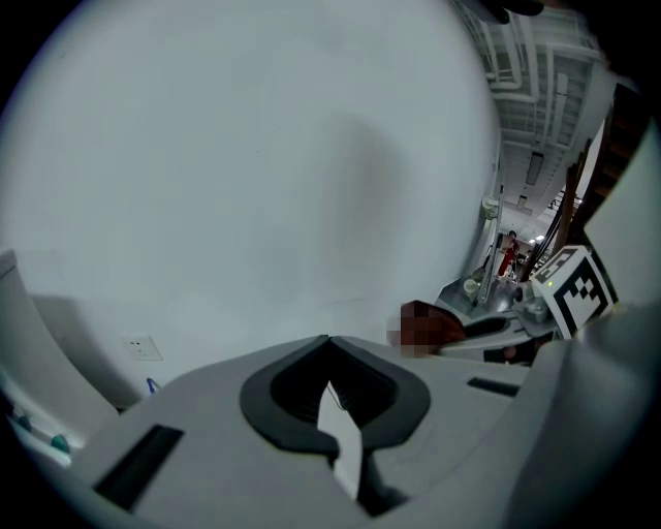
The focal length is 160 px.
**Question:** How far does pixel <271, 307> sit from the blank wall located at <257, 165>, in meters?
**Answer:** 0.286m

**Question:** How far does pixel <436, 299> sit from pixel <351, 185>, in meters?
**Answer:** 1.274m

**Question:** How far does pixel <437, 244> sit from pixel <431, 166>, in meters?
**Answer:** 0.410m

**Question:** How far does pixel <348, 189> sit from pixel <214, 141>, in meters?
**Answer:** 0.266m

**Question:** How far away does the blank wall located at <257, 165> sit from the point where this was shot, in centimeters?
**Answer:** 21.5cm

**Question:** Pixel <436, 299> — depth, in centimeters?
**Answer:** 114.3cm

